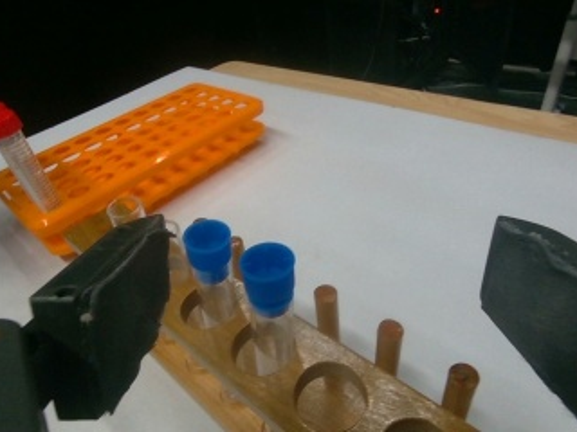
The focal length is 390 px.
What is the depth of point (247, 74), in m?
0.656
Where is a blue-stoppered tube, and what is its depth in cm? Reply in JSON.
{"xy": [265, 263], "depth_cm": 11.5}
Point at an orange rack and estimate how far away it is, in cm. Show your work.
Location: (146, 153)
Edges: (20, 219), (262, 106)
Size in pixels = √((262 − 20)² + (219 − 106)²) = 267 px
Physical size ≈ 23.4 cm
Depth = focal length × physical size ÷ size in pixels = 390 × 23.4 ÷ 267 = 34.2 cm
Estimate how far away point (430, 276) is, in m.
0.260
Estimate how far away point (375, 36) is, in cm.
148.8
